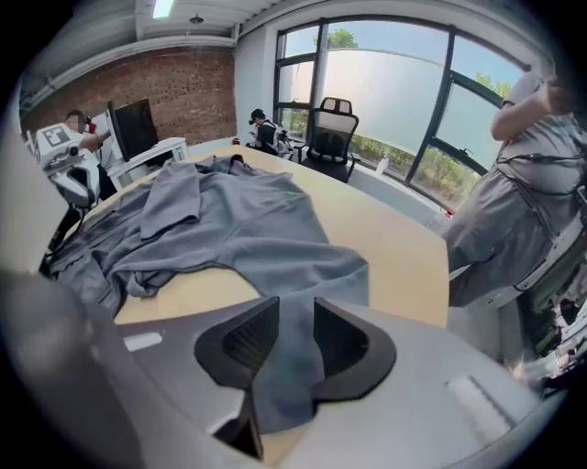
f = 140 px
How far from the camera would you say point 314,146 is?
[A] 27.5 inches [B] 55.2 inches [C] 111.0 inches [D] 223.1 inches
B
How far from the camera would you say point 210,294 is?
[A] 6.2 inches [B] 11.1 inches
A
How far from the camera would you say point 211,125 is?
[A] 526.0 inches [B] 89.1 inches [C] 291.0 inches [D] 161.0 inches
B
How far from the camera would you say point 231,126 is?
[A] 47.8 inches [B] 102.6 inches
B
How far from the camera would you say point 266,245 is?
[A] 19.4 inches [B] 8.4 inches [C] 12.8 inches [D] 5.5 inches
B
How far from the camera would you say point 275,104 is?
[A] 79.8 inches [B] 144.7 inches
A
